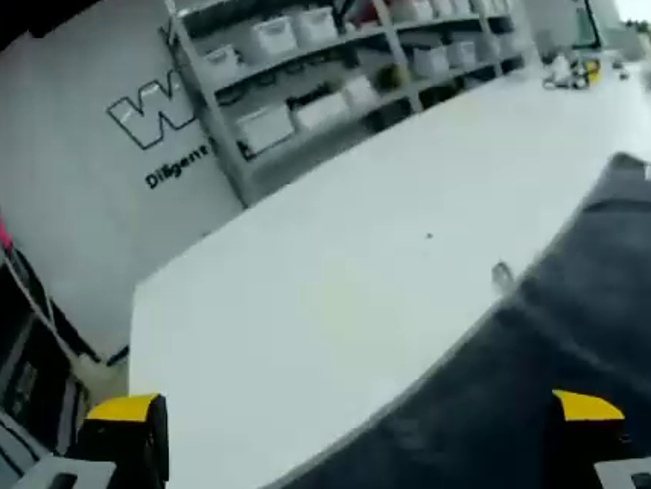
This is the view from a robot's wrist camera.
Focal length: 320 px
**Question:** Is it more than 93 cm from the camera to the white tabletop near [361, 258]?
**Answer:** No

**Question:** closer to camera: the point near [498, 418] or pixel [297, 352]?
**Answer:** The point near [498, 418]

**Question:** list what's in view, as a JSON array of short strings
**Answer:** ["white table", "shelving unit", "white bins", "wall lettering", "dark fabric", "yellow and black gripper tips", "small clear object"]

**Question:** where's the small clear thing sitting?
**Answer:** It's on the white table, close to the edge beside the dark fabric.

**Question:** Please verify whether the lens is less than 100 cm from pixel [196, 194].
**Answer:** No

**Question:** Give me the direct distance from the white tabletop near [361, 258] to the point near [498, 418].
**Answer:** 29.2 cm

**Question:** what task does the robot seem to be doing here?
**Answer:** It's not clear from this frame; the gripper is open with nothing visible between its tips, facing a mostly empty table.

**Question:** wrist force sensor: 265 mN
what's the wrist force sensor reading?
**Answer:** The wrist force sensor reads 265 mN.

